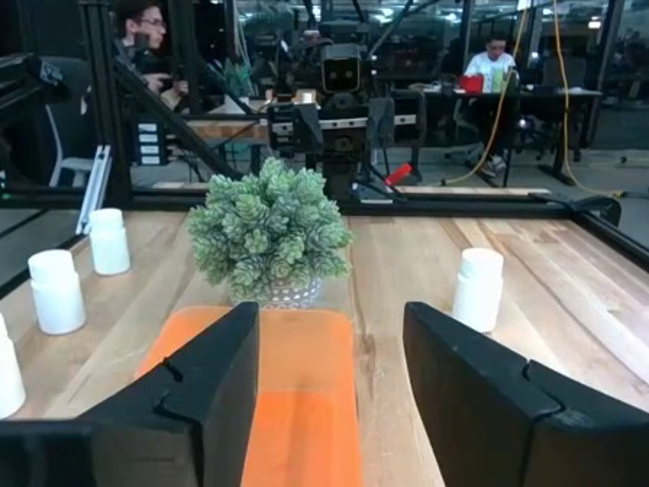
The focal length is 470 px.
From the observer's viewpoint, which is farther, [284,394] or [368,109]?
[368,109]

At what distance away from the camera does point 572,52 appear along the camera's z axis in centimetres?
395.3

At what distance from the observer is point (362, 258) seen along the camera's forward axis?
1.977ft

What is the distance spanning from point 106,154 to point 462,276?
0.571 meters

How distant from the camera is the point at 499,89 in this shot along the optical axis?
11.712 feet

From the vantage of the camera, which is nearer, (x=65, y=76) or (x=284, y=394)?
(x=284, y=394)

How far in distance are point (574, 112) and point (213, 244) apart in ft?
14.346

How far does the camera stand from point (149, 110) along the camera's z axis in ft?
2.356

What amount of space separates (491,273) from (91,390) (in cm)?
34.8

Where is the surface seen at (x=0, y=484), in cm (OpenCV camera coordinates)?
(-2.3, 1.8, 3.2)

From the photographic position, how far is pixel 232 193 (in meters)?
0.407

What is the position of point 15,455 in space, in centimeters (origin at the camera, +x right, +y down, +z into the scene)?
(-2.2, 1.5, 3.2)

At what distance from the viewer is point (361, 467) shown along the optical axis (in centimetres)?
29.5

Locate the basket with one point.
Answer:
(264, 380)

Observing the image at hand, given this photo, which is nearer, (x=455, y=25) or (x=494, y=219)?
(x=494, y=219)

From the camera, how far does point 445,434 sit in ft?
0.284

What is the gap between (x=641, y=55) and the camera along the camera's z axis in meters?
4.055

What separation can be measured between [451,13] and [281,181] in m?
3.995
